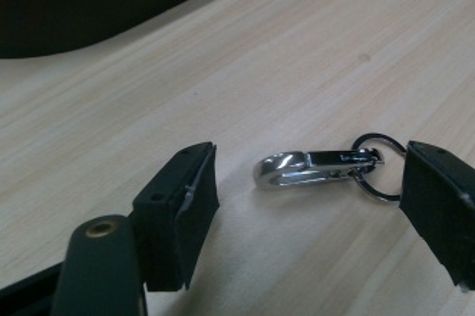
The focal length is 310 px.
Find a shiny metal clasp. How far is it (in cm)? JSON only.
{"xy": [289, 168], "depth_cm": 10.1}
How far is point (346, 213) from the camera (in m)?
0.12
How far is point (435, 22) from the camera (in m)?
0.18
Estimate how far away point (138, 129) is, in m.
0.12
